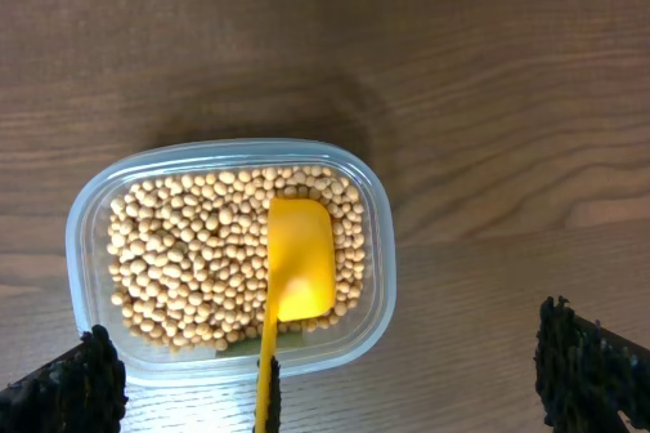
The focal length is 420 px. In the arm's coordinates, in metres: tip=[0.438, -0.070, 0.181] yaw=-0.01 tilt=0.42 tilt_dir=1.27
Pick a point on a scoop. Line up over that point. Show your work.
Scoop: at (299, 235)
Going straight down, the gripper lands at: (286, 271)
Gap right in the image ≈ 0.007 m
Gap up in the image ≈ 0.018 m
Image right, in the arm's axes = (cos(yaw), sin(yaw)) = (cos(-0.01), sin(-0.01)) = (1.000, -0.010)
Image up, in the arm's axes = (-sin(yaw), cos(yaw)) = (0.010, 1.000)
Move = gap right × image right + gap up × image up = 0.007 × (1.000, -0.010) + 0.018 × (0.010, 1.000) = (0.007, 0.018) m
Goal = tip + move = (0.438, -0.070) + (0.007, 0.018) = (0.445, -0.052) m
Length of the move = √(0.007² + 0.018²) = 0.019 m
Lined up before moving (within 0.02 m)? 0.019 < 0.02, so yes
